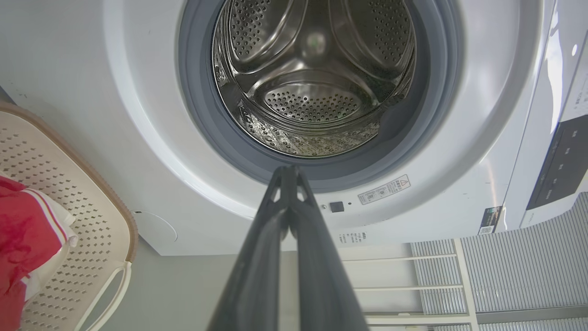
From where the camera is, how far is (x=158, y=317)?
0.544 m

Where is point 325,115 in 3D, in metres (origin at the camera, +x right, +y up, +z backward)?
(0.104, 0.136, -0.717)

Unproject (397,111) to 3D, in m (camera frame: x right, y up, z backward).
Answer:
(0.157, 0.072, -0.338)

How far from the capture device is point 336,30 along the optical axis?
562 millimetres

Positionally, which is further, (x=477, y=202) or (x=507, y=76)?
(x=477, y=202)

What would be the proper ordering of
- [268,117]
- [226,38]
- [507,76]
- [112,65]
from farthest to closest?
[268,117], [226,38], [112,65], [507,76]

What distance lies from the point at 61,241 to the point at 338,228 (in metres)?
0.431

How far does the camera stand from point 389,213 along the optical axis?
372 mm

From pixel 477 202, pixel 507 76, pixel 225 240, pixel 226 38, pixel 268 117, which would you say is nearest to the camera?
pixel 507 76

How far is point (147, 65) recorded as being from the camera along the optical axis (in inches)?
11.55

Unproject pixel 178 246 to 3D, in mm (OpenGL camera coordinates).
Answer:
(-266, -205, -520)

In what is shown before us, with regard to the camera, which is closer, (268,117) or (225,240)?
(225,240)

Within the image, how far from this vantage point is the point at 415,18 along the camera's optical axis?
232 millimetres

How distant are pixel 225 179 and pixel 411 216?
1.041 feet

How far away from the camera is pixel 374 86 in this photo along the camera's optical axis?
0.633m

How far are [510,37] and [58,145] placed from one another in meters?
0.573

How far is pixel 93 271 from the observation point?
35.5cm

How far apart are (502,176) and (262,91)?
1.945 ft

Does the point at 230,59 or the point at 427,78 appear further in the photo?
the point at 230,59

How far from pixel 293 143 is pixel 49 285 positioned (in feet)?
1.937

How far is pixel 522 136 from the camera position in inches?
10.53

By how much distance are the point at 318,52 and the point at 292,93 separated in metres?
0.136

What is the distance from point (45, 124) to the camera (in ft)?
0.950
